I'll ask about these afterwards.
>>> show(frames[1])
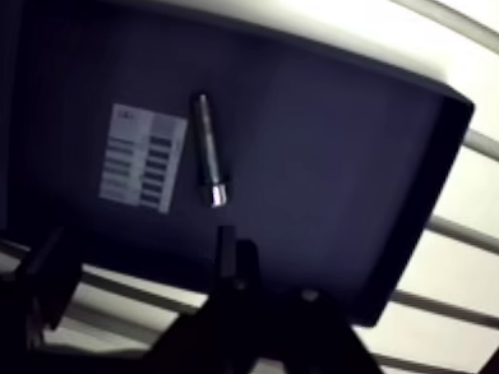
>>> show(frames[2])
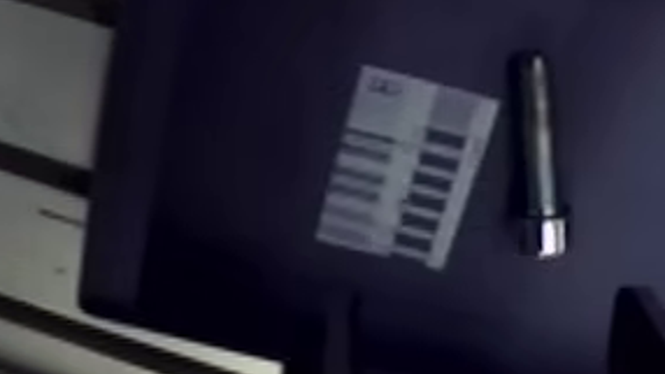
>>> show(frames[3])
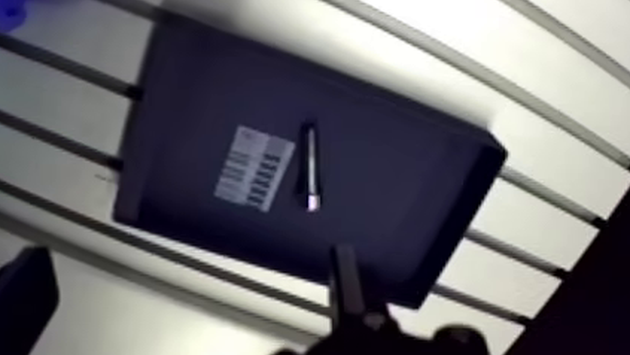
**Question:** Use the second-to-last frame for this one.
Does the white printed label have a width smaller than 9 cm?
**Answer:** Yes

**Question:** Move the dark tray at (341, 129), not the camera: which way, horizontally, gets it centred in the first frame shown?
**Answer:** left

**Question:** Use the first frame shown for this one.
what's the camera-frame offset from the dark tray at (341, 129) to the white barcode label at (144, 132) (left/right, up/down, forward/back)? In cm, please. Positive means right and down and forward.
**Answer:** [-9.1, 0.1, 0.4]

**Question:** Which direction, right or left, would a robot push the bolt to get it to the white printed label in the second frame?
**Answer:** left

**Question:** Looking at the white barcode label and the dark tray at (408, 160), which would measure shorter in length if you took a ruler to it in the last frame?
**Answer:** white barcode label

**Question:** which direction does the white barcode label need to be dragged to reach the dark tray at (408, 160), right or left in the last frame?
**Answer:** right

